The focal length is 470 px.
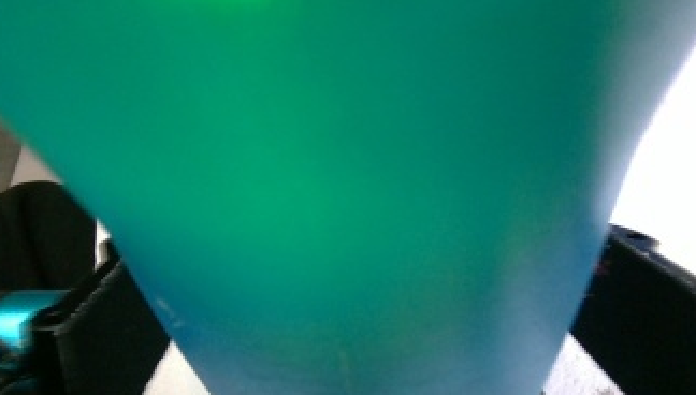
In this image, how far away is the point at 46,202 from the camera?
298 millimetres

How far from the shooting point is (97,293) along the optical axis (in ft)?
0.233

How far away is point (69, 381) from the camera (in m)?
0.063

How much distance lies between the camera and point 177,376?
15.6 cm

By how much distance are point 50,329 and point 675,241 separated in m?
0.193

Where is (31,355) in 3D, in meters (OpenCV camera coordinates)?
(-0.043, 0.022, 0.060)

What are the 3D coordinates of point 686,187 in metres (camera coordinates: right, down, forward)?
(0.130, -0.004, 0.188)

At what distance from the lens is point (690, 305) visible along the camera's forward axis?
0.070m

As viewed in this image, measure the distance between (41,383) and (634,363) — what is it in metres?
0.091

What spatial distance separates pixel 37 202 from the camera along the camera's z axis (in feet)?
0.982

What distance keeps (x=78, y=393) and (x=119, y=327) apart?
13 millimetres

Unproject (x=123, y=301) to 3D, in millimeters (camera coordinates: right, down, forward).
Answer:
(-39, 18, 77)

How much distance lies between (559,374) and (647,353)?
7.8cm

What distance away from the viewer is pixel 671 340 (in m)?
0.072

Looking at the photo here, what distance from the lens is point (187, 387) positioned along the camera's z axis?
0.153 metres

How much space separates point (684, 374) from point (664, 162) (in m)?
0.156

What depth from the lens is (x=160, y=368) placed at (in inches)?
6.23
